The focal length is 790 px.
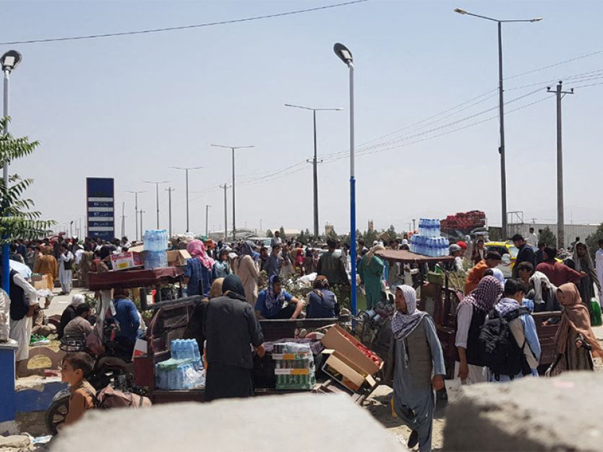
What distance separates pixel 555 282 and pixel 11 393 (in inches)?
315

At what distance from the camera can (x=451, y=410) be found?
160cm

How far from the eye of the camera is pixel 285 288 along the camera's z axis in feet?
60.2

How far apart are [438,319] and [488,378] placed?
6.42ft

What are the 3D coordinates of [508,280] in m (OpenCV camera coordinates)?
(2.02, 0.54, 7.64)

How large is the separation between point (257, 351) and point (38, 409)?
360 cm

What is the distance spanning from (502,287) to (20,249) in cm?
2229

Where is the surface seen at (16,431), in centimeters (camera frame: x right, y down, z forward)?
(-353, 255, 982)

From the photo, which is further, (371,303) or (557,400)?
(371,303)

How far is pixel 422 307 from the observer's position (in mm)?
9891

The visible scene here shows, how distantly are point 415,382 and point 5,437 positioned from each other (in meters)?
5.02

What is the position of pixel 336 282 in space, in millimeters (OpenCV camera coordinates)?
(723, 1169, 16127)

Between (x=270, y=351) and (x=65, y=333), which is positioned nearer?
(x=270, y=351)

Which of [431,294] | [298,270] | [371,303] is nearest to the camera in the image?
[431,294]

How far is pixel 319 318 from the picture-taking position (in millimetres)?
10622

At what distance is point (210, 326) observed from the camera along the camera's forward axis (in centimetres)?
780

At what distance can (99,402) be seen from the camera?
5.70 metres

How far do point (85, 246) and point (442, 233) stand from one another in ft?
75.4

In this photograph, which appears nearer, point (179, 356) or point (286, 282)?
point (179, 356)

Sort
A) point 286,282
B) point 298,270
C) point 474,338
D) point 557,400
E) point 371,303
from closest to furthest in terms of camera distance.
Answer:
point 557,400 → point 474,338 → point 371,303 → point 286,282 → point 298,270

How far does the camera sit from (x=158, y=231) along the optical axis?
41.7 feet

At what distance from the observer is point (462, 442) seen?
1502 millimetres

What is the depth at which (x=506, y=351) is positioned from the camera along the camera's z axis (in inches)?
286
